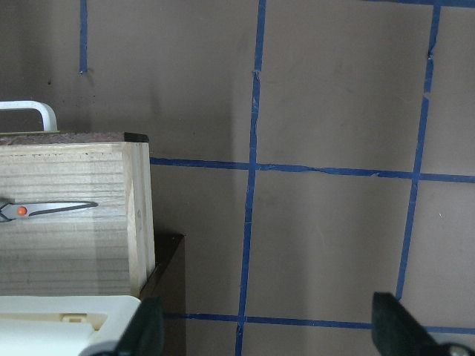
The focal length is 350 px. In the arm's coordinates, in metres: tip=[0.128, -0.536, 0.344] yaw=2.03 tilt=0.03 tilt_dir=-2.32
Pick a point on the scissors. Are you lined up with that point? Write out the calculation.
Scissors: at (10, 211)
Going straight down, the gripper lands at: (250, 197)
Gap right in the image ≈ -0.274 m
Gap up in the image ≈ 0.006 m (measured in the arm's xy plane; from this camera angle, the point appears below the landing spot)
Image right, in the arm's axes = (cos(yaw), sin(yaw)) = (cos(2.03), sin(2.03)) = (-0.443, 0.896)
Image up, in the arm's axes = (-sin(yaw), cos(yaw)) = (-0.896, -0.443)
Move = gap right · image right + gap up · image up = -0.274 · (-0.443, 0.896) + 0.006 · (-0.896, -0.443) = (0.116, -0.248) m
Goal = tip + move = (0.128, -0.536) + (0.116, -0.248) = (0.244, -0.784) m
Length of the move = √(0.116² + (-0.248)²) = 0.274 m
Lined up (within 0.02 m)? 0.274 ≥ 0.02, so no
